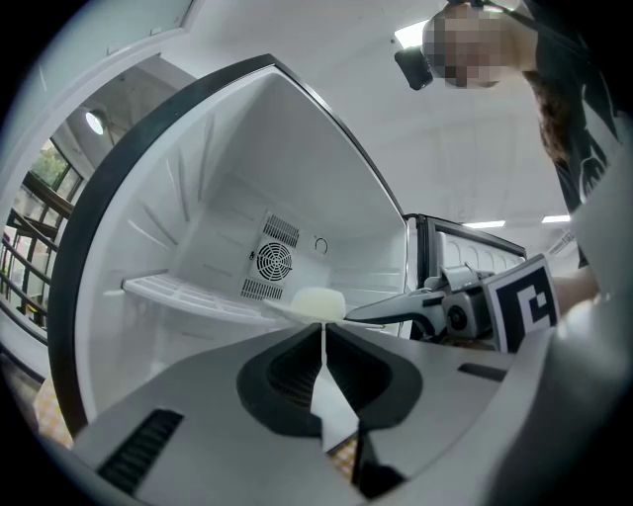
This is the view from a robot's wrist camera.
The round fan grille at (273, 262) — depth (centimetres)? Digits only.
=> 30.3
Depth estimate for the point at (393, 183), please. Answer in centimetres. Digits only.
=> 281.8
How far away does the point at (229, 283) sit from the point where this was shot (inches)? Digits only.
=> 9.7
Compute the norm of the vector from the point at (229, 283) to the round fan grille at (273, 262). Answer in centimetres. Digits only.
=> 9.5
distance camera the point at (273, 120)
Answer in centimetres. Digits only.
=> 15.2
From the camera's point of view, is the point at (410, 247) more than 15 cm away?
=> yes
